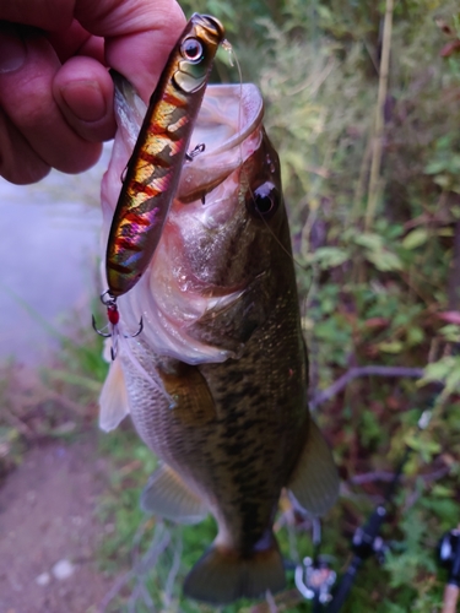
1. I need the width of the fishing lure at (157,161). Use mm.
That'd be about 18 millimeters.
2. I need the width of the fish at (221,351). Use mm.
That'd be about 100 millimeters.
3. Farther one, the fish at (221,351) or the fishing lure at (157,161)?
The more distant is the fish.
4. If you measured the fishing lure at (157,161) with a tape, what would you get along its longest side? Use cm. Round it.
close to 13 centimeters
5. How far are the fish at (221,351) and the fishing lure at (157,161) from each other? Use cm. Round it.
12 centimeters
